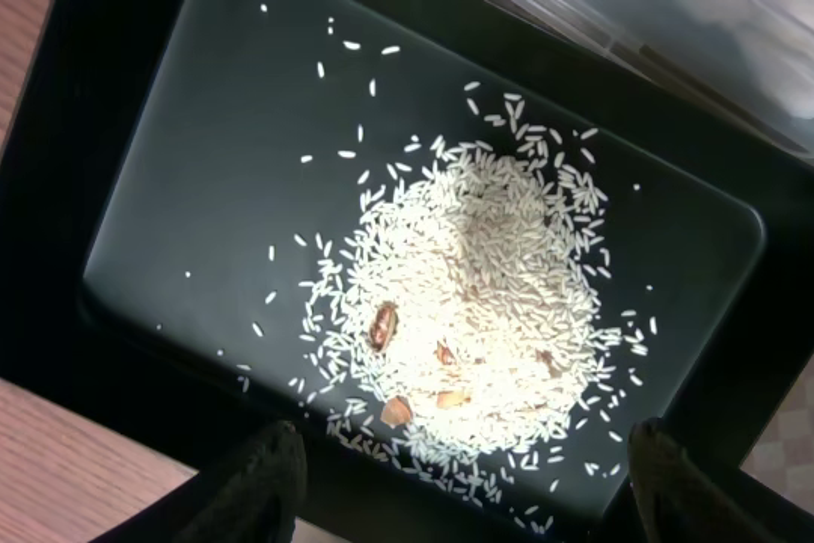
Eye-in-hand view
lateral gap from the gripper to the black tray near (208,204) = Left: 10 centimeters
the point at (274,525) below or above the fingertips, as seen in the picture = Below
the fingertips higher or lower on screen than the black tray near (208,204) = Lower
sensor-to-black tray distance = 20 centimeters
